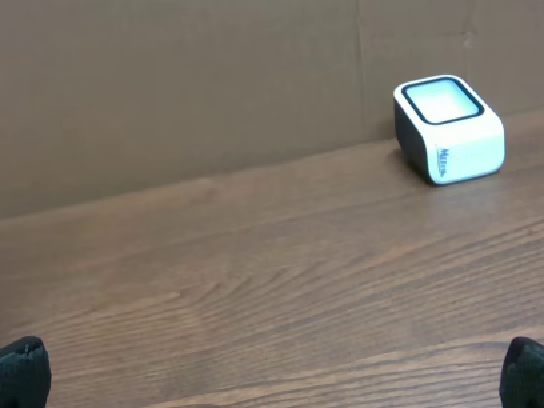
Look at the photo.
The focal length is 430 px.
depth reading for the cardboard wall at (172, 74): 58 centimetres
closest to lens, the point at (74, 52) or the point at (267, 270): the point at (267, 270)
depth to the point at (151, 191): 62 centimetres
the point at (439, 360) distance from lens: 29 centimetres
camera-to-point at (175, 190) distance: 61 centimetres
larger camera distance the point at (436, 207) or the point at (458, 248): the point at (436, 207)
